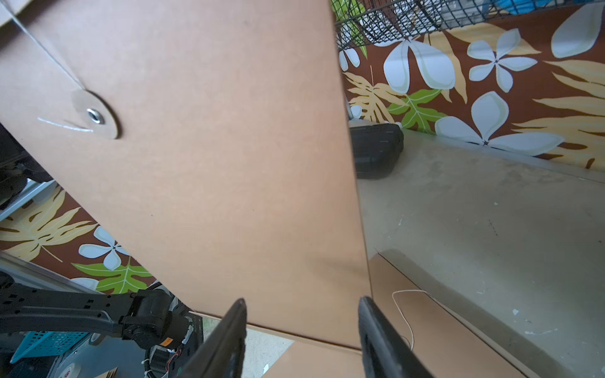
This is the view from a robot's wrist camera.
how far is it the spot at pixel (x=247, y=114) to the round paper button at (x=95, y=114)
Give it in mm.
about 98mm
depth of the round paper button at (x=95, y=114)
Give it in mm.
about 117mm
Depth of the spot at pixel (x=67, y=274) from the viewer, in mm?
about 619mm
